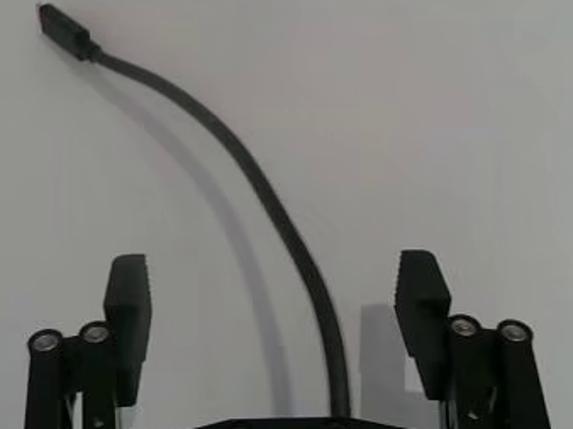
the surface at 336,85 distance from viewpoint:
21.2 cm
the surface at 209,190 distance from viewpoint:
21.0 cm
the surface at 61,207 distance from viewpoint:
21.9 cm
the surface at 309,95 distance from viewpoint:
21.3 cm
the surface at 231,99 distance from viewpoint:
21.9 cm
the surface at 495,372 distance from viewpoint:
14.4 cm
